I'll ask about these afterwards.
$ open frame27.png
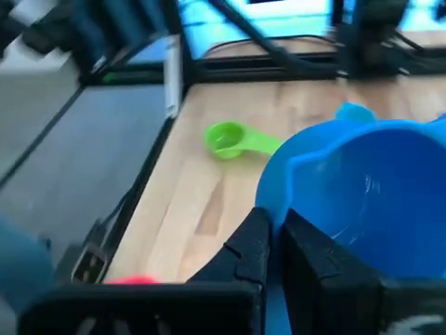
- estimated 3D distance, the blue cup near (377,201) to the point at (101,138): 55.9cm.
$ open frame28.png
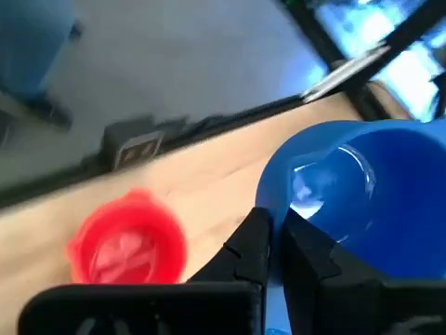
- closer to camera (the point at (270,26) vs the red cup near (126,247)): The red cup near (126,247).
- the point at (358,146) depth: 13.3cm.
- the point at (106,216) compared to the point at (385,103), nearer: The point at (106,216).
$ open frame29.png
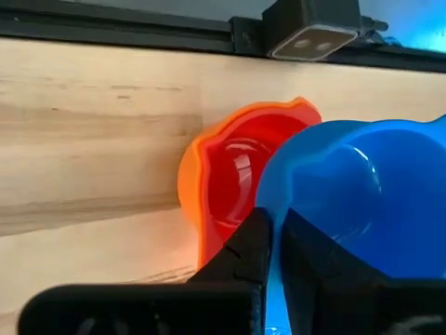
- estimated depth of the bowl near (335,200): 13.7cm.
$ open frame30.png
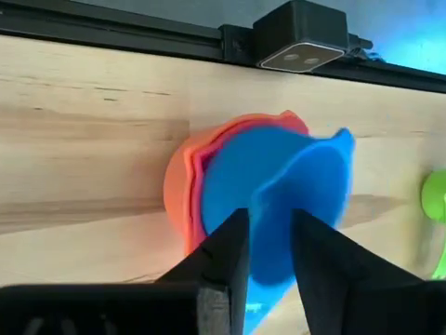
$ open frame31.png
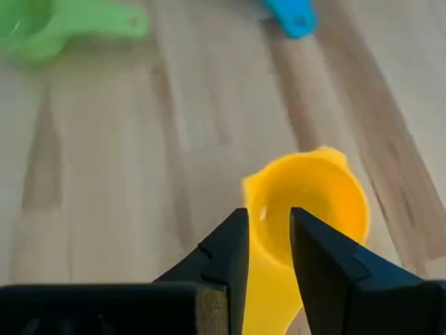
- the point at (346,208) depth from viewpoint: 17.8cm.
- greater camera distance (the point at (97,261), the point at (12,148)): The point at (12,148).
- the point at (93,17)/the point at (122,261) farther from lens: The point at (93,17).
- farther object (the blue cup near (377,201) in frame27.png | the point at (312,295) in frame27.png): The blue cup near (377,201) in frame27.png.
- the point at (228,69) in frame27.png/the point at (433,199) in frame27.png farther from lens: The point at (228,69) in frame27.png.
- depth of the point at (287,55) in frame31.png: 25.9cm.
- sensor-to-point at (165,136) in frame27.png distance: 56.2cm.
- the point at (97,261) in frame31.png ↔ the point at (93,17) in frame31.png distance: 19.5cm.
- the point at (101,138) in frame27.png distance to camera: 60.0cm.
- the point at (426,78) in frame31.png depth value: 23.8cm.
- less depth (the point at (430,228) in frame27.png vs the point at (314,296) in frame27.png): The point at (314,296) in frame27.png.
